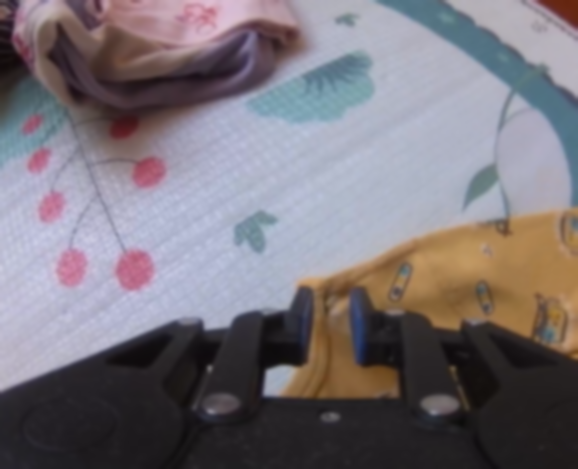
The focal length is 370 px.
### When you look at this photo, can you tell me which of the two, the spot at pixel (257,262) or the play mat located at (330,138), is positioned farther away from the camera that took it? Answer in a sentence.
Of the spot at pixel (257,262) and the play mat located at (330,138), the one farther from the camera is the play mat located at (330,138).

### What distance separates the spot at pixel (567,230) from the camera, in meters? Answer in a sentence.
The camera's distance to the spot at pixel (567,230) comes out to 0.189 m.

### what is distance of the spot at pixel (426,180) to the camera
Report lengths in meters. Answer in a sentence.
The distance from the camera to the spot at pixel (426,180) is 0.213 m.

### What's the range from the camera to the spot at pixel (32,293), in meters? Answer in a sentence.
From the viewpoint of this photo, the spot at pixel (32,293) is 0.191 m away.

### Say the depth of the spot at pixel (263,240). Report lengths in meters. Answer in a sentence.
Along the camera's viewing axis, the spot at pixel (263,240) is 0.201 m out.

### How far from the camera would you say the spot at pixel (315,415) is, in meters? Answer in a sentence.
From the lens, the spot at pixel (315,415) is about 0.062 m away.

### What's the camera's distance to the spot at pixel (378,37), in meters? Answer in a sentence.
The spot at pixel (378,37) appears at a camera distance of 0.279 m.

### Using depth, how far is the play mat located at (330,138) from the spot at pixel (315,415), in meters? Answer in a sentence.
A string stretched from the play mat located at (330,138) to the spot at pixel (315,415) would measure 0.194 m.

